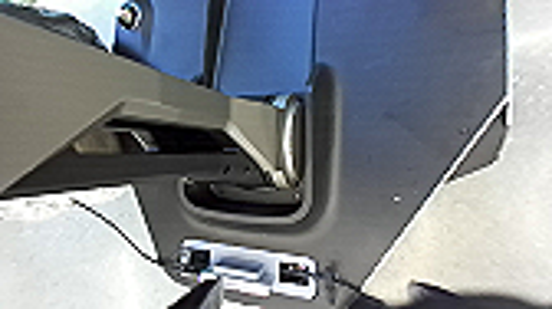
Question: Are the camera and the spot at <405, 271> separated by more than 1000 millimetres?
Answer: nope

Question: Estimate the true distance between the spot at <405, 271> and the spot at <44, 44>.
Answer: 710 millimetres

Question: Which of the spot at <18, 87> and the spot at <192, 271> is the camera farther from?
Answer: the spot at <192, 271>

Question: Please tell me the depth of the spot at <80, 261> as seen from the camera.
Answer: 1019 millimetres

